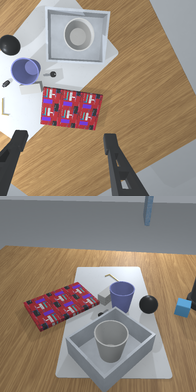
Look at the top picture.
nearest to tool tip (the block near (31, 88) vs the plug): the block
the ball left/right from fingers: left by 18.5 centimeters
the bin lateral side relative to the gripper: left
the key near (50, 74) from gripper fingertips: 37.8 centimeters
